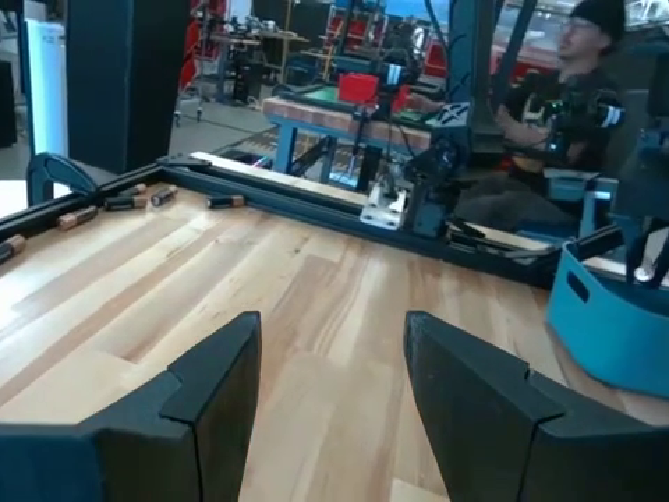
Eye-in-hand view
In this picture, how far from the camera is the spot at (31, 407)?
approx. 9.6 in
distance camera the spot at (17, 124)
approx. 120.0 in
How far does the spot at (155, 221) lie from the point of view of this shot?
approx. 19.5 in
Is the spot at (204, 173) further away from the camera than the spot at (297, 406)? (yes/no)
yes
Depth reading at the spot at (657, 303)?
approx. 19.9 in
Would you say the spot at (314, 448) lies more than 7 in from where the camera is? (yes/no)
yes
Please determine how far apart the spot at (314, 448) and the spot at (31, 407) are.
approx. 6.5 in
